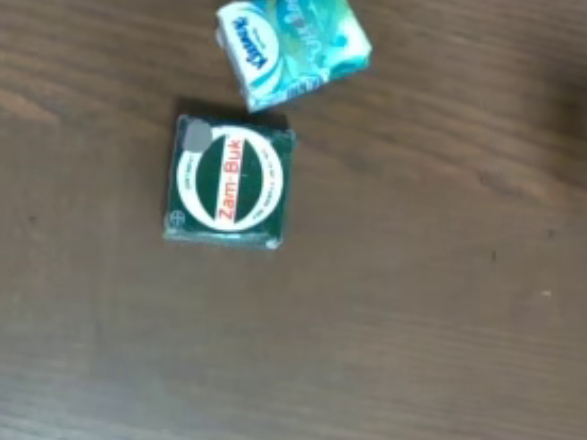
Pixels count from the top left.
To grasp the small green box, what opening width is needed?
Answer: 2.4 inches
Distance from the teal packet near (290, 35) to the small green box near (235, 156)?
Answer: 2.7 inches
